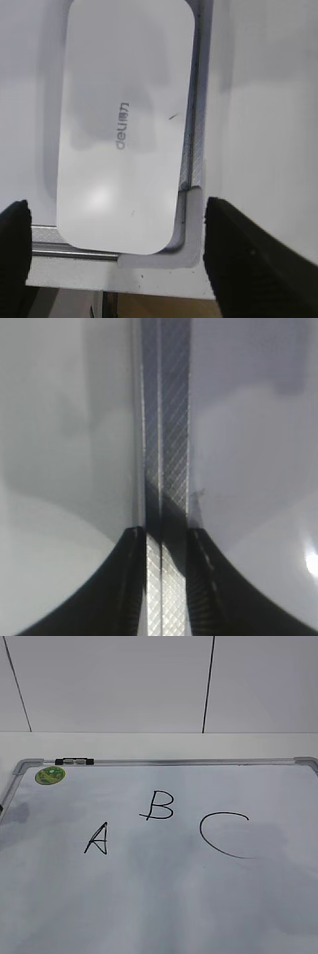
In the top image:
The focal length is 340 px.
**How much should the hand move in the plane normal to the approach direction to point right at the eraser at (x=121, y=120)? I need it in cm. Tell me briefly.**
Jog 0.4 centimetres to the right and 1.7 centimetres up.

